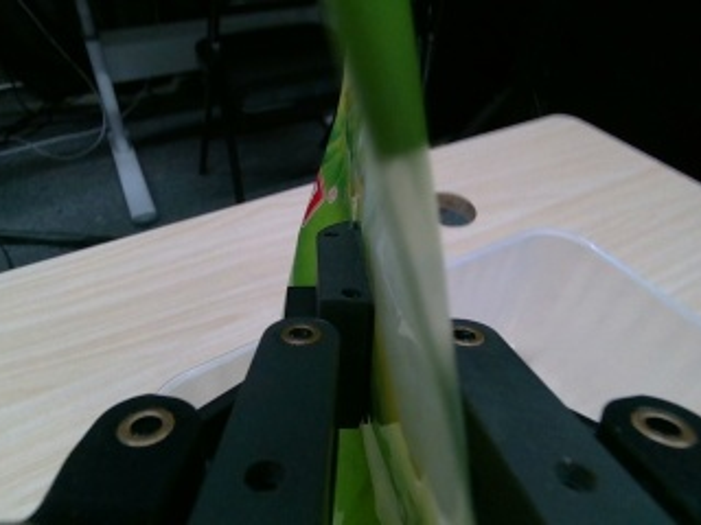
Q: At what distance from the camera does the spot at pixel (x=612, y=372) appear?
[A] 10.3in [B] 21.9in
A: A
Q: From this vantage point, how far off is the spot at pixel (x=5, y=200)?
[A] 76.2in [B] 53.9in
A: B
Q: what's the real distance the spot at pixel (x=123, y=298) to the spot at pixel (x=537, y=403)
[A] 6.5in [B] 12.4in
A: B
Q: From where this photo was taken, how far away is the spot at pixel (x=49, y=130)?
[A] 65.6in [B] 31.0in [C] 14.7in [D] 138.7in
A: A
Q: Estimate depth: the spot at pixel (x=123, y=298).
[A] 3.8in [B] 5.7in [C] 8.5in [D] 12.7in
A: D
Q: Assess if the spot at pixel (x=682, y=219) is at a larger distance from the camera than the spot at pixel (x=537, y=403).
[A] Yes [B] No
A: A
Q: Find the depth of the spot at pixel (x=141, y=204).
[A] 26.6in [B] 52.3in
A: B
Q: Distance from the spot at pixel (x=141, y=204) to the spot at pixel (x=49, y=130)?
[A] 156.3in [B] 26.8in [C] 48.3in [D] 86.9in
A: B
